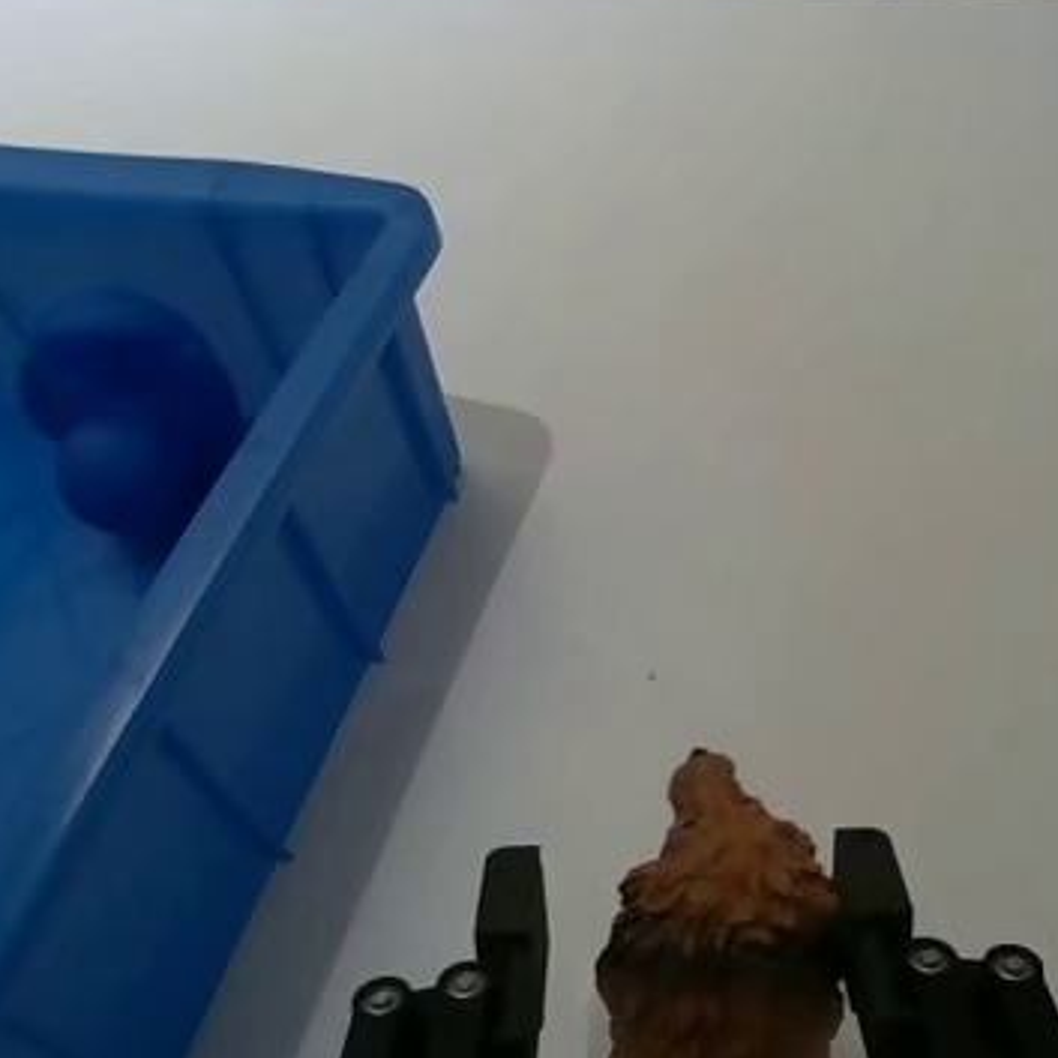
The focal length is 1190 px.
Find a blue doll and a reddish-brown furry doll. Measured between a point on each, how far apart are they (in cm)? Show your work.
Blue doll: pixel (121, 406), depth ≈ 26.1 cm
Reddish-brown furry doll: pixel (720, 948), depth ≈ 15.7 cm
Offset across the image ≈ 15.5 cm
Depth offset = 26.1 - 15.7 = 10.4 cm
Distance = sqrt(offset across the image^2 + depth offset^2) = sqrt(15.5^2 + 10.4^2) = 18.7 cm
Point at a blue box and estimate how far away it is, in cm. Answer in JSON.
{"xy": [385, 220], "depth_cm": 23.6}
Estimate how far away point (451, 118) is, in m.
0.384
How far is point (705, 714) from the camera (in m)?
0.241
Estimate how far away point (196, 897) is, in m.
0.202
